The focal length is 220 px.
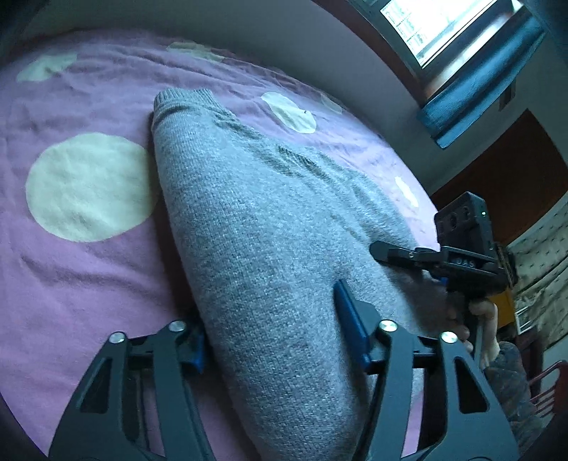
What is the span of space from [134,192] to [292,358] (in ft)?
0.42

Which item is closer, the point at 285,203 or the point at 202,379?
the point at 202,379

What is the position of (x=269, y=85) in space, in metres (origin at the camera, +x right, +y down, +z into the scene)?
(-0.024, -0.249, 0.322)

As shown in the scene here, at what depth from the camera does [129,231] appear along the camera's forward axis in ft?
0.33

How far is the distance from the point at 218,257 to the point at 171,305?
45 millimetres

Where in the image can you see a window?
[444, 28]

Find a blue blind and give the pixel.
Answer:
[479, 78]

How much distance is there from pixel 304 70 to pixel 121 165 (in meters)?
0.57

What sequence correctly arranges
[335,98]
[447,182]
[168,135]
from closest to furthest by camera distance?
[168,135]
[335,98]
[447,182]

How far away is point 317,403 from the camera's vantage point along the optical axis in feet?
0.20

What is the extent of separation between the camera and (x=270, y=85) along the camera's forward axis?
327 mm

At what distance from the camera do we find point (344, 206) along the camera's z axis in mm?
191

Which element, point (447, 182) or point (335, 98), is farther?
point (447, 182)

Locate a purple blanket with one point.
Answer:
[81, 283]

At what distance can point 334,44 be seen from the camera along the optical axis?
436mm

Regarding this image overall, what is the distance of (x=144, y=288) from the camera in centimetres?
9.2

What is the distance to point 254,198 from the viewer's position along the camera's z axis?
0.10 metres

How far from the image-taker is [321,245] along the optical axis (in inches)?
4.91

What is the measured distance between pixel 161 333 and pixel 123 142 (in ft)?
0.46

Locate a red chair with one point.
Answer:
(560,387)

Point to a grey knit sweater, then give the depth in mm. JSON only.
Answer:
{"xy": [256, 227], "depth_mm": 92}

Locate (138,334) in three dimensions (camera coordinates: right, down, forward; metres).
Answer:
(-0.069, 0.051, 0.078)
